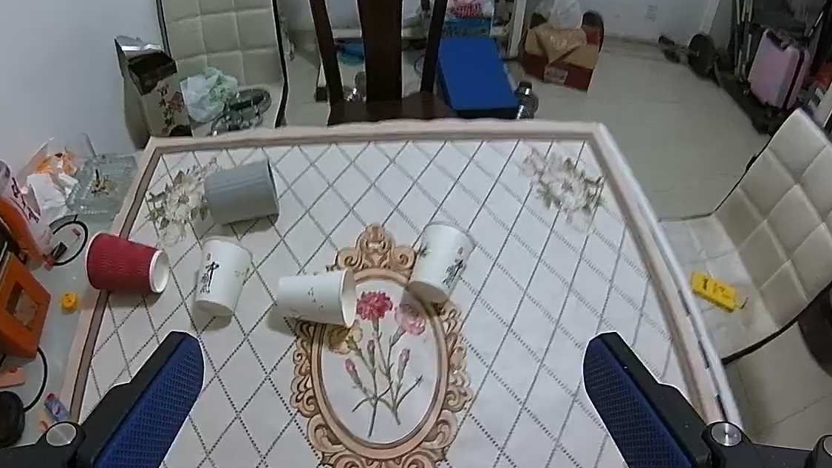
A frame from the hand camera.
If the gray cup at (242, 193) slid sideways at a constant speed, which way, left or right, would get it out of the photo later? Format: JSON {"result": "right"}
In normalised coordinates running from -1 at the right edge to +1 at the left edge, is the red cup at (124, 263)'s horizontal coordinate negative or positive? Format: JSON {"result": "positive"}
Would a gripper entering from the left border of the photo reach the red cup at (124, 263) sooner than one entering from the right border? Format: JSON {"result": "yes"}
